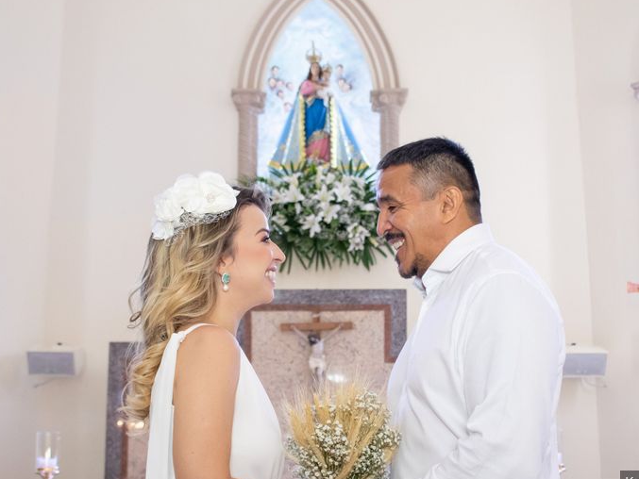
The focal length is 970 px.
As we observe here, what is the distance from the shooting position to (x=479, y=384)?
2.61 metres

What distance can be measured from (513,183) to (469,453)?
5620 millimetres

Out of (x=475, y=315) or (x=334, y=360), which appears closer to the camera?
(x=475, y=315)

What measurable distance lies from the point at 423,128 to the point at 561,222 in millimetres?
1358

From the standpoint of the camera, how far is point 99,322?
24.7 feet

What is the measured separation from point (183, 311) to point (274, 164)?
5177 millimetres

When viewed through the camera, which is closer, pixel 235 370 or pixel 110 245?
pixel 235 370

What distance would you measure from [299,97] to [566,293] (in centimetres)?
274

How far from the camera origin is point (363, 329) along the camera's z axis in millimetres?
7426

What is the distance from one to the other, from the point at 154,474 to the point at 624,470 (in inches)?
212

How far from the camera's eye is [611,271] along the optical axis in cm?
762

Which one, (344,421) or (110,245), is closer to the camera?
(344,421)

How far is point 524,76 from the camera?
8.18 metres

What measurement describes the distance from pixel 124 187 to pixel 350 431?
5584 mm

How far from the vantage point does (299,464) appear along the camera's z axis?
8.56ft

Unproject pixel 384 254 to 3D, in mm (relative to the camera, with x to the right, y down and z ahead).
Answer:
(507, 114, 7543)

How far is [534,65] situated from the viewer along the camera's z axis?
8202 mm

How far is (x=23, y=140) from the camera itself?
7.67 metres

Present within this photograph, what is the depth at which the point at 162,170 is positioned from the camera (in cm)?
785

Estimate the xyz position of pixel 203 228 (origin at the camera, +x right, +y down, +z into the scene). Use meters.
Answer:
(-0.36, -0.03, 3.00)

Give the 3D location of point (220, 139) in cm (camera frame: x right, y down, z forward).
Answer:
(-81, -83, 793)
